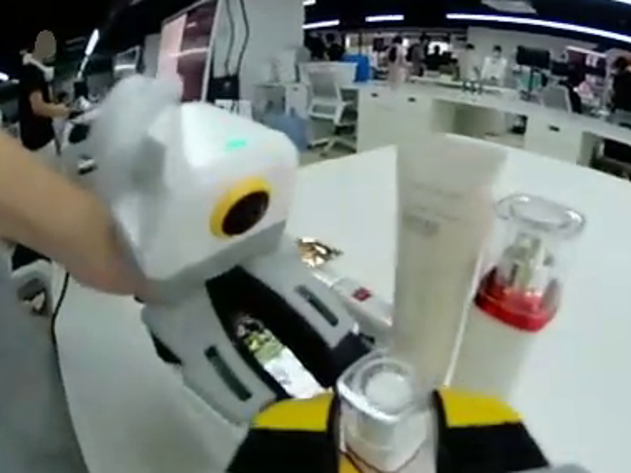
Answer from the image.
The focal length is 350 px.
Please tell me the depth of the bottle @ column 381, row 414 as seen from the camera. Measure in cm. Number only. 10.3
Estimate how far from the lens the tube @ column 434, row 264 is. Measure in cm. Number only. 17.1
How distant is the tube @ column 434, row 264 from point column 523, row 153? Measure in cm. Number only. 94.2
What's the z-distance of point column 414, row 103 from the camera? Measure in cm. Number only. 252.6
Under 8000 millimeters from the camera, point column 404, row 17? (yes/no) yes
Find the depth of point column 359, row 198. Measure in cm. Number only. 58.0
